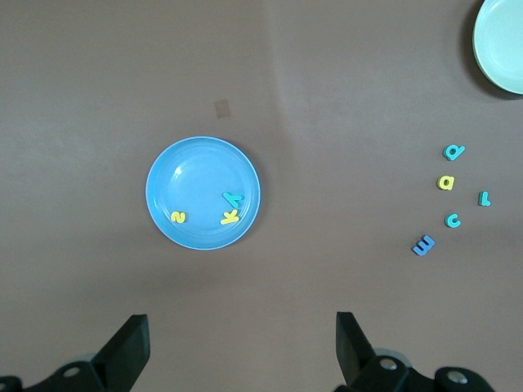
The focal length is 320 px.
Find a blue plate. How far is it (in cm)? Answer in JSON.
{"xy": [203, 193], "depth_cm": 56.8}
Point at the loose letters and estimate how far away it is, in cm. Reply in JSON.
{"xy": [445, 183], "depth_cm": 57.0}
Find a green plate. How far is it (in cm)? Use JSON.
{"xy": [500, 45], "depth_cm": 53.5}
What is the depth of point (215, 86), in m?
0.549
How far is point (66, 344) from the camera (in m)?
0.609
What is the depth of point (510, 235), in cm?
58.3
